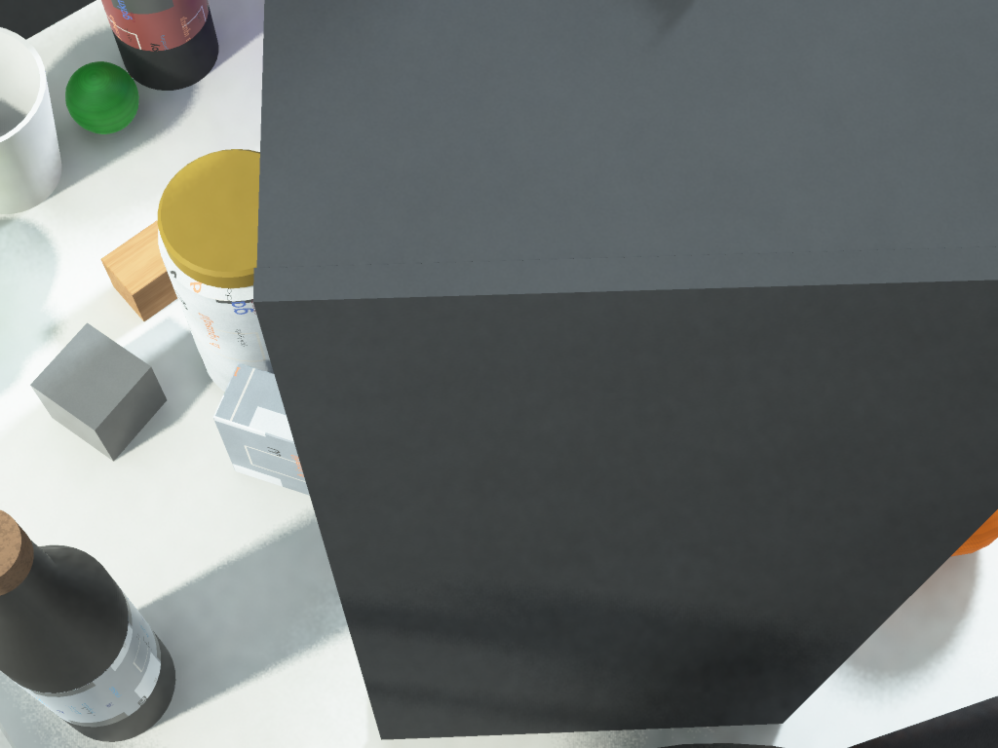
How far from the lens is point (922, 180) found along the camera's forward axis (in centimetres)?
31.5

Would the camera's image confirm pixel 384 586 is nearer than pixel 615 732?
Yes

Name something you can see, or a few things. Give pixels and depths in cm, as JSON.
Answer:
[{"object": "block", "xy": [140, 273], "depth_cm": 81.1}]

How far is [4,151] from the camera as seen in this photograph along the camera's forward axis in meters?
0.794

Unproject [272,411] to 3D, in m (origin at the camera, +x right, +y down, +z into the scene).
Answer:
(-0.114, 0.019, 0.731)

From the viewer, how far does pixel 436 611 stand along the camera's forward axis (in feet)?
1.713

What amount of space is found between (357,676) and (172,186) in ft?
0.872

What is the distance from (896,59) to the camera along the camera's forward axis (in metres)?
0.328

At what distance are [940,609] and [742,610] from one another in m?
0.279

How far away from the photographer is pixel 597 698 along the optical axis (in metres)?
0.672

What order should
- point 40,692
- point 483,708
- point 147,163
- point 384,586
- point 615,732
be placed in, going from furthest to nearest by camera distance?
point 147,163
point 615,732
point 483,708
point 40,692
point 384,586

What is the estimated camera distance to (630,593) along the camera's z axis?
51.2 centimetres

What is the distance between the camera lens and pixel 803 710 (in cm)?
75.1

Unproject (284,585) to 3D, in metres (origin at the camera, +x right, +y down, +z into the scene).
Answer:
(-0.114, 0.112, 0.773)

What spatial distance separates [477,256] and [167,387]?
1.793ft

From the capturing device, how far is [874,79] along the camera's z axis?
1.070 ft

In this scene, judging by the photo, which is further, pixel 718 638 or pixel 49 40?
pixel 49 40

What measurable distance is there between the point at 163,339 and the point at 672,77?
21.99 inches
